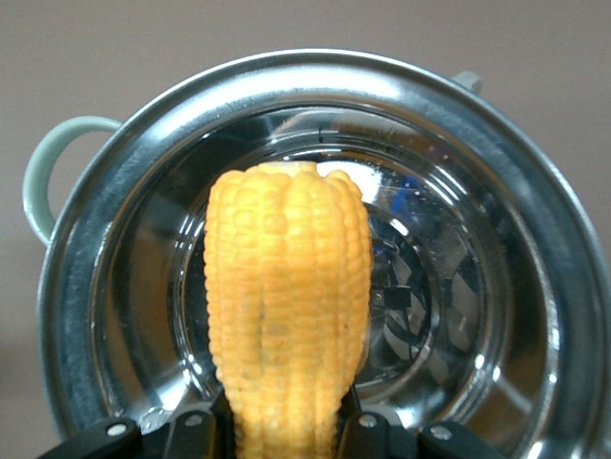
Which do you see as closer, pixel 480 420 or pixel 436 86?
pixel 436 86

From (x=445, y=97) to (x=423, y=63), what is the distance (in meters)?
0.153

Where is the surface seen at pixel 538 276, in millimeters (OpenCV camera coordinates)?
(92, 18, 161)

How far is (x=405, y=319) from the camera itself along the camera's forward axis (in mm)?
250

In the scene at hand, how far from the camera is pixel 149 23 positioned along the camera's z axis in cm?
32.8

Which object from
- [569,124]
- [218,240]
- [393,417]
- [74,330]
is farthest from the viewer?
[569,124]

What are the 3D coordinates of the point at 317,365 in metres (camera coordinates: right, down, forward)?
(0.003, 0.038, 0.115)

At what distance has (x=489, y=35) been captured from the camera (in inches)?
11.05

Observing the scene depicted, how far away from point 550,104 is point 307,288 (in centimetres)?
25.1

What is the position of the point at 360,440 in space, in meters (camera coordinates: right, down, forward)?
(0.014, 0.054, 0.105)

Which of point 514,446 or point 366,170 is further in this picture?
point 366,170

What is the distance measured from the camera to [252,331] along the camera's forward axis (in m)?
0.113

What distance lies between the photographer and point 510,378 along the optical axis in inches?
7.36

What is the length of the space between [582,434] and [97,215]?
8.39 inches

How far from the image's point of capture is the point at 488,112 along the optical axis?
149 millimetres

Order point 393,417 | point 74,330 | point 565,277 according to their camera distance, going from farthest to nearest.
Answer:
point 393,417 > point 74,330 > point 565,277

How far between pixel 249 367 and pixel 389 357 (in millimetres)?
157

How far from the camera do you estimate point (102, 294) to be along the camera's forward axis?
0.196 m

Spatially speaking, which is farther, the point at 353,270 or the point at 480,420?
the point at 480,420

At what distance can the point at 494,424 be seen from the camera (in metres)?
0.186

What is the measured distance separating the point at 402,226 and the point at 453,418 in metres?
0.106

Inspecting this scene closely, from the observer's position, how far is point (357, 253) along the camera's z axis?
0.387ft

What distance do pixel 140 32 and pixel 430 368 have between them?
32.0 cm
